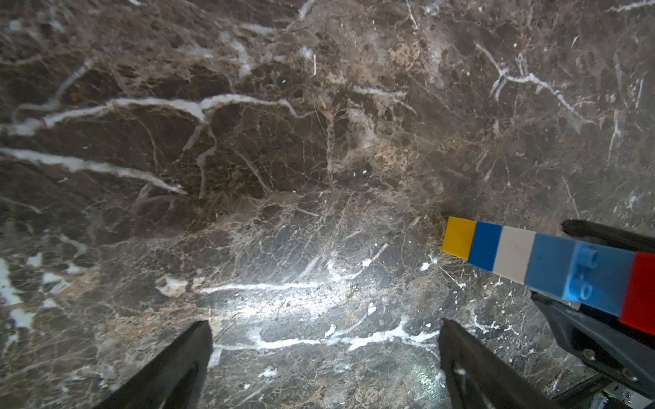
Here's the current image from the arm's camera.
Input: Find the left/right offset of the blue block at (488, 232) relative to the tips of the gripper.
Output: 5 inches right or so.
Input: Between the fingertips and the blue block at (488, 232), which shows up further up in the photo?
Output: The blue block at (488, 232) is further up in the photo.
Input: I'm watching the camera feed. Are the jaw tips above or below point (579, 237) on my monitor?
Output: In the camera image, the jaw tips are below point (579, 237).
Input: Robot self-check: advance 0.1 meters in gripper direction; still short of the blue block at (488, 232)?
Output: no
